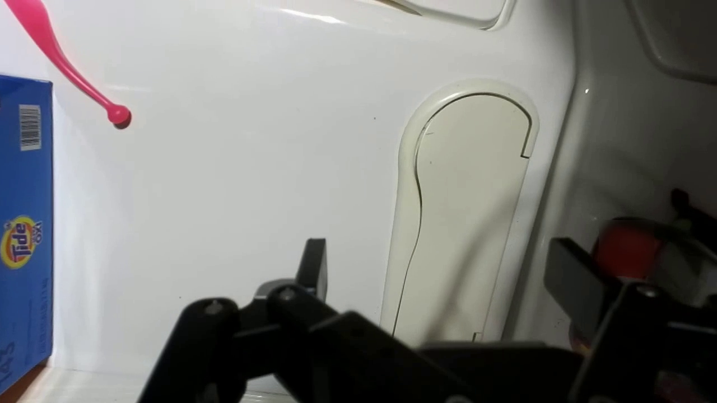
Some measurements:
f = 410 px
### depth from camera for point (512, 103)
Close to 41.5 cm.

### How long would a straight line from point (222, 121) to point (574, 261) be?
My estimate is 35.3 cm.

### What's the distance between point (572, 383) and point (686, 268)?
Around 38.6 cm, point to point.

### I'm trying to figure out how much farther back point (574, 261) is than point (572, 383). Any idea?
5.4 cm more distance.

